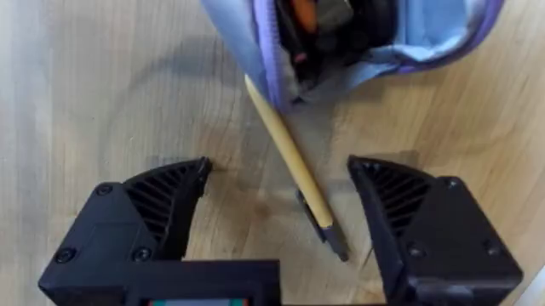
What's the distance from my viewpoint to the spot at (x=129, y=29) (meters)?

It's about 0.180 m away.

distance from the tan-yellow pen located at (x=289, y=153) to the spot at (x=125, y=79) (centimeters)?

Somewhere around 11.0 cm.

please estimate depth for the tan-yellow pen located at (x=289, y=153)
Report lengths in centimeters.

Approximately 19.7 cm.

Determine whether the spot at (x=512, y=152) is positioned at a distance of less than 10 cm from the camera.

Nope.

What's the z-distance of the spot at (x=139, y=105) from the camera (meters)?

Close to 0.194 m.

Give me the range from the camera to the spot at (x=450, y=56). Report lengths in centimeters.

10.5 cm.

